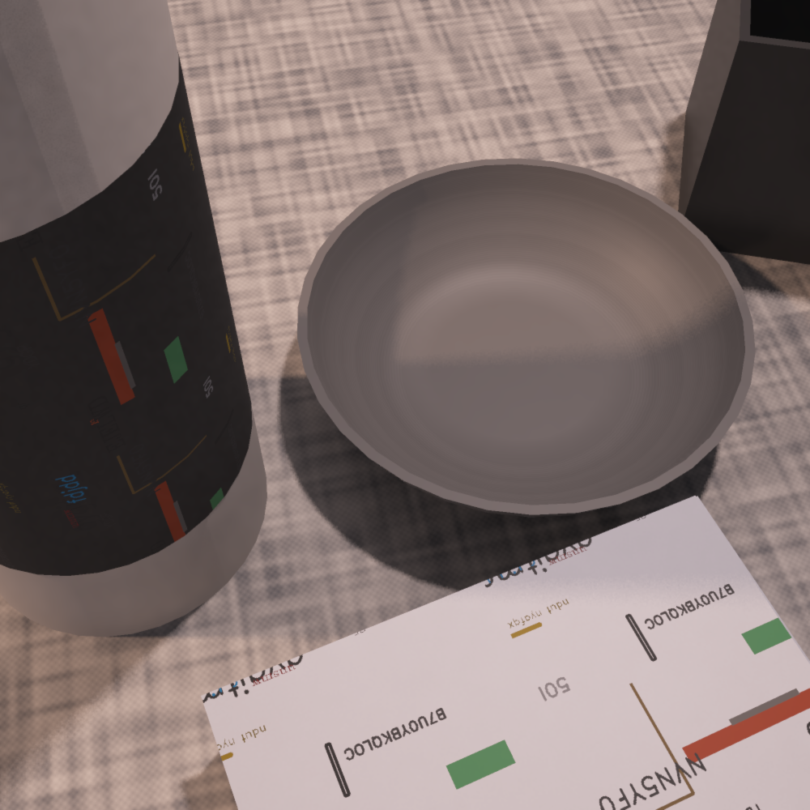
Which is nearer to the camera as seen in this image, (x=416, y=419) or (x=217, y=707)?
(x=217, y=707)

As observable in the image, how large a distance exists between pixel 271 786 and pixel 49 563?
0.076 metres

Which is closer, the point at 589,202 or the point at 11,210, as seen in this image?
the point at 11,210

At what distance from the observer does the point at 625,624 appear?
0.262 meters

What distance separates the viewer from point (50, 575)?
0.261 m

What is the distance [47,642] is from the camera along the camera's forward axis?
293mm

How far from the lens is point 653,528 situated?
10.92 inches

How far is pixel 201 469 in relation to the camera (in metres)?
0.255

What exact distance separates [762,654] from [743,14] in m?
0.190

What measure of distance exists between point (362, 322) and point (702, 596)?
0.141 m

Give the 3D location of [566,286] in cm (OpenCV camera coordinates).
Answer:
(5.6, -4.1, 36.2)

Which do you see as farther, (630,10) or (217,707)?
(630,10)

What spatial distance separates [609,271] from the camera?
35.9cm

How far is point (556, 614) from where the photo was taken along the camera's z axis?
10.37 inches

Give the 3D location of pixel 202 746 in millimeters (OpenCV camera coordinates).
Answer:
(-54, 91, 277)

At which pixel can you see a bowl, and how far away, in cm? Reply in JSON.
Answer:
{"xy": [526, 337], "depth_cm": 35.1}

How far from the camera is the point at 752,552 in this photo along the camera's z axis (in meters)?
0.310

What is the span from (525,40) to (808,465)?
227 millimetres
